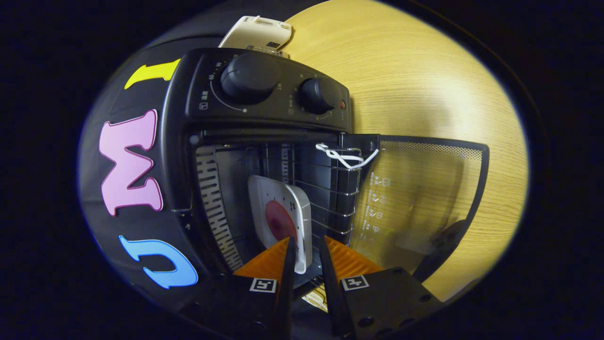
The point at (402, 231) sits 16.3 centimetres from the camera.
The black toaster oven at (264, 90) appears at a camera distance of 7.3 centimetres.
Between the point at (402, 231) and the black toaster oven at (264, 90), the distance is 22.3 centimetres.
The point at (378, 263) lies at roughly 19.2 centimetres from the camera.
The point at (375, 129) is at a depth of 16.7 centimetres.
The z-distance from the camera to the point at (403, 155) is 15.0 centimetres.
